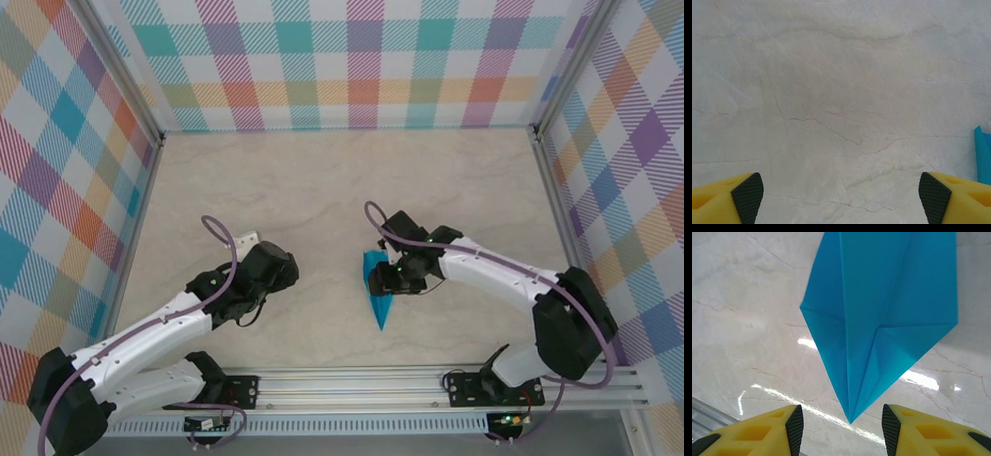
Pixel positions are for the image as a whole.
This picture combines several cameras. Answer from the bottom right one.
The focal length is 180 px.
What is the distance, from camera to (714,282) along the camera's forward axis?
188mm

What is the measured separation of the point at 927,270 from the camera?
117 mm

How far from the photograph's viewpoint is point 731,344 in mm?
208

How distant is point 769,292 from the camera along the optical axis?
168 mm

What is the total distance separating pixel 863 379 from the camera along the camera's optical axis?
0.147 m

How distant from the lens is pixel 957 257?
0.112m

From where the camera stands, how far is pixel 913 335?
12.8 centimetres

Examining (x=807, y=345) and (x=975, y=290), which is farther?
(x=807, y=345)

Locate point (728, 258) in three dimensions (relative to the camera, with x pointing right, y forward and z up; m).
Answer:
(-0.105, 0.173, 0.082)

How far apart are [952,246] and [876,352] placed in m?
0.082

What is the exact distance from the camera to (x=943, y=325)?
0.404 ft

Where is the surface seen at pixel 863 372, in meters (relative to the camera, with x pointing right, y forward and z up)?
(0.019, 0.145, -0.022)

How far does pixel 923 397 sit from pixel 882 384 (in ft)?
0.121

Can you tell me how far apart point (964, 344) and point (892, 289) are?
0.062 meters

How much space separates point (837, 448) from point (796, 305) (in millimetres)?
157

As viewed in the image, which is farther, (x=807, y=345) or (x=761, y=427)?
(x=807, y=345)

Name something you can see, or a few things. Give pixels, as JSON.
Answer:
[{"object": "blue paper plane", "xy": [878, 293]}]

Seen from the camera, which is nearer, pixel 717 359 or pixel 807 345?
pixel 807 345
